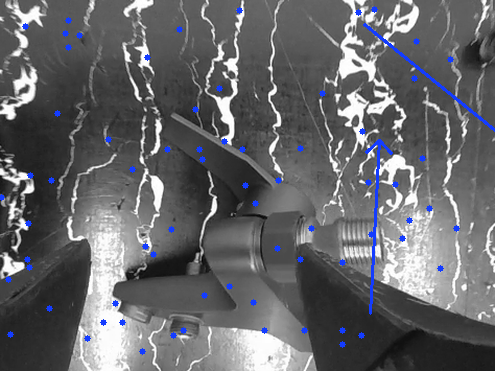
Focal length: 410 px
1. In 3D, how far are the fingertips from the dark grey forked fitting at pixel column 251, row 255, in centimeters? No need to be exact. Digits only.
4
